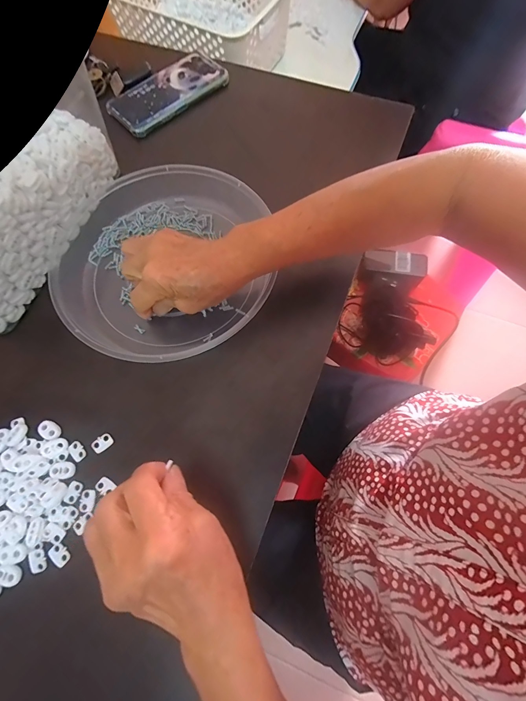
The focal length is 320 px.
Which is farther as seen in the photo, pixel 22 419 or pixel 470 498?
pixel 22 419

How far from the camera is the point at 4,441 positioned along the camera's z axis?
299 millimetres

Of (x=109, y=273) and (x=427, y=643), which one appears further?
(x=109, y=273)

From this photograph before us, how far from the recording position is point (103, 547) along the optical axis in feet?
0.635

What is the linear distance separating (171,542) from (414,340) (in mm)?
573

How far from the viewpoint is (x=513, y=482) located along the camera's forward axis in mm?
196

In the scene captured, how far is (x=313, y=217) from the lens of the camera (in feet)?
0.869

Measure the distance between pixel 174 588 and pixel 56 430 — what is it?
0.202 meters

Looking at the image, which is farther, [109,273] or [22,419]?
[109,273]

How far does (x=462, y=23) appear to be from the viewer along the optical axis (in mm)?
604

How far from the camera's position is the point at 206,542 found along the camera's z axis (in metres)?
0.201

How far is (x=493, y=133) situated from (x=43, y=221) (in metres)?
0.751

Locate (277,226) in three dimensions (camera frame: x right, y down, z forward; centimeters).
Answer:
(1.3, -10.5, 26.8)

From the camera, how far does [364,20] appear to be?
2.213 feet

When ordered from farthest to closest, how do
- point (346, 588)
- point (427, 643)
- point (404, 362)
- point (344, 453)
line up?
point (404, 362), point (344, 453), point (346, 588), point (427, 643)

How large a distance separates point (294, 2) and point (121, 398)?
3.020 feet

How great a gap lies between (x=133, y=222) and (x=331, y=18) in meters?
0.675

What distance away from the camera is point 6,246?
11.80 inches

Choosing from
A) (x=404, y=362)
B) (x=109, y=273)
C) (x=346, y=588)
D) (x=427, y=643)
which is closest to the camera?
(x=427, y=643)

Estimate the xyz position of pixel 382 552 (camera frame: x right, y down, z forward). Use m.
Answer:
(0.098, 0.166, 0.259)

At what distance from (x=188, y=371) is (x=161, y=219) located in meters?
0.196

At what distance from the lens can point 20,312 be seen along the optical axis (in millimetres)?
346

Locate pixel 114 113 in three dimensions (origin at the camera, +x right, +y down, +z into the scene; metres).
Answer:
(-0.205, -0.328, 0.437)
